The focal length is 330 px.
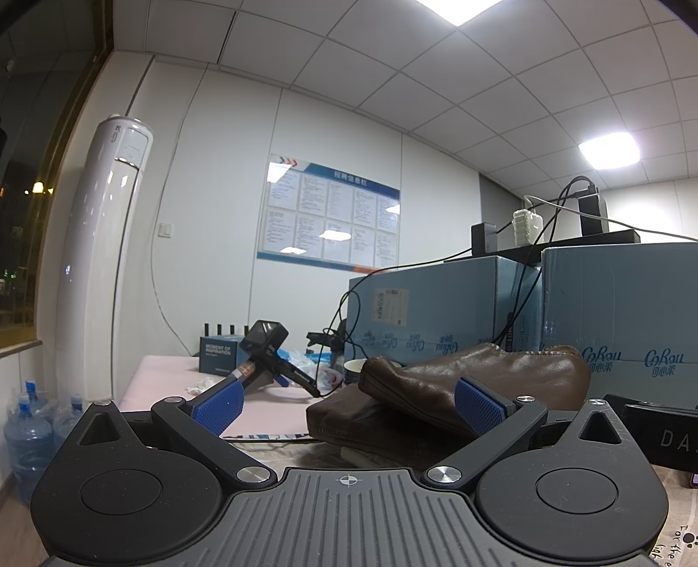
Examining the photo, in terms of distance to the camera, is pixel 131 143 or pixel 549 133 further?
pixel 549 133

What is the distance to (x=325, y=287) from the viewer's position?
2436 millimetres

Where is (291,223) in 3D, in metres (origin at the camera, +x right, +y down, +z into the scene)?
(-0.438, -0.562, 2.307)

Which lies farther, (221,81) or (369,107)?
(369,107)

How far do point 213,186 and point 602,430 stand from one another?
2.35m

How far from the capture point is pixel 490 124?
95.87 inches

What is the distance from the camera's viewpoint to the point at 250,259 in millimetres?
2156

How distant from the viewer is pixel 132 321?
68.58 inches

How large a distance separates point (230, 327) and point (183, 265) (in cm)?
52.5

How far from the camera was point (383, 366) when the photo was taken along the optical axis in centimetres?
26.2

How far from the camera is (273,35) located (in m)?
1.60

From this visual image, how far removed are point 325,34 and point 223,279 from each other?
1817 millimetres

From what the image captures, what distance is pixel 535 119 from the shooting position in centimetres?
217.2

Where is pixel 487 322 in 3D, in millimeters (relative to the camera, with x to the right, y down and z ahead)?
(198, 33, 442)

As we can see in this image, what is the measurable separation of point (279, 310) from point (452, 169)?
7.609ft

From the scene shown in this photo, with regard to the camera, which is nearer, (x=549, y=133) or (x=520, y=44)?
(x=520, y=44)

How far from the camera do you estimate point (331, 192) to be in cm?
246.3

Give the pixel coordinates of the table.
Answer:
[175,371]
